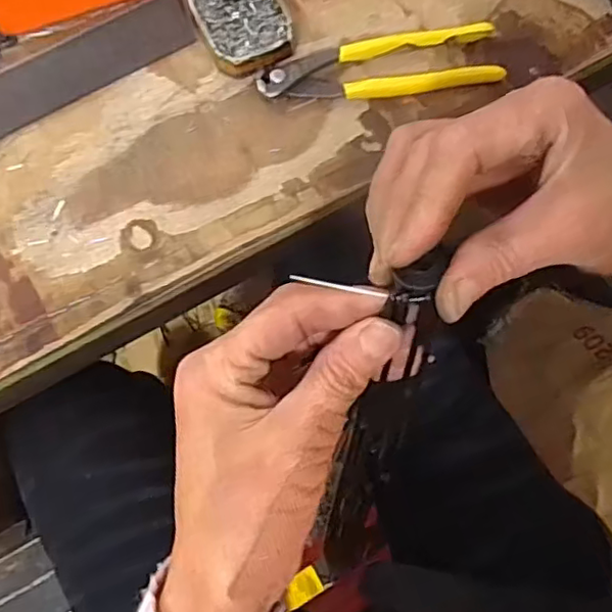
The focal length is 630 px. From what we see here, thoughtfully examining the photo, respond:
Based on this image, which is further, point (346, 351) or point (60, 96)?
point (60, 96)

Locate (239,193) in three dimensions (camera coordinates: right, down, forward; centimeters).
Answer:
(-4.4, -7.5, 41.5)

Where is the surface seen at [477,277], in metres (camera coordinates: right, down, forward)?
(0.058, -0.010, 0.210)

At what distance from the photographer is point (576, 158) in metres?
0.218

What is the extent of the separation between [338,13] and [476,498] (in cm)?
39.4

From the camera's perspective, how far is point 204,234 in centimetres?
40.8

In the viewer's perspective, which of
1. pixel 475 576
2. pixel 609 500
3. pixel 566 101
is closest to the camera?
pixel 566 101

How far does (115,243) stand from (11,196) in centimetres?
8.4

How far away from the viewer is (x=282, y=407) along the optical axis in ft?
0.763

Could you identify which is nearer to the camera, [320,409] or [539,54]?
[320,409]

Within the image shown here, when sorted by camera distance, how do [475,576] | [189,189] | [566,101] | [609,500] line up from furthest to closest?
[609,500]
[475,576]
[189,189]
[566,101]

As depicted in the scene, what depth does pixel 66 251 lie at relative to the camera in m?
0.411

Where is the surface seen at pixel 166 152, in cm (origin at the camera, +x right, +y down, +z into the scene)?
(-9.7, -10.7, 43.0)

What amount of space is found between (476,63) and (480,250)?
268mm

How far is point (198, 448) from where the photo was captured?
23.1 centimetres

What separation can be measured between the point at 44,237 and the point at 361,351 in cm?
27.6

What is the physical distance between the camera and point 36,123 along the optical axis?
0.446 meters

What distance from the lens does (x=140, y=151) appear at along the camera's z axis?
1.415 feet

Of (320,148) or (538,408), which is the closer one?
(320,148)

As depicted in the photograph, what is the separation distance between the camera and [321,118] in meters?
0.428

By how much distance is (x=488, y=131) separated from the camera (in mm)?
207

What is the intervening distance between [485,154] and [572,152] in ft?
0.114

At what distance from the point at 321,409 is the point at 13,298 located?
26.6cm
